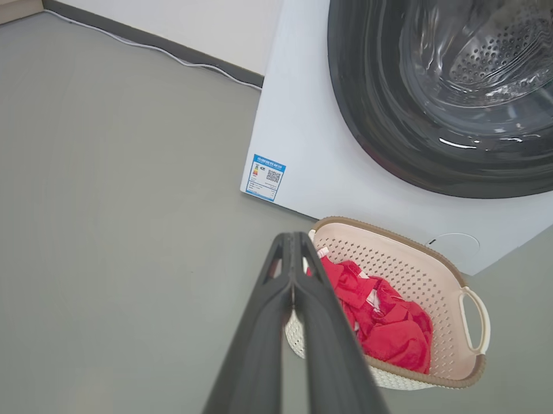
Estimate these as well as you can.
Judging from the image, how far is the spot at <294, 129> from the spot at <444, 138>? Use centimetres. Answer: 24.2 centimetres
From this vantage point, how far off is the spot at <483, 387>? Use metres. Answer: 0.473 metres
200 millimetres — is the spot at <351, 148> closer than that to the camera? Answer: No
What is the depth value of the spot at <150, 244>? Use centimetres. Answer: 50.5 centimetres
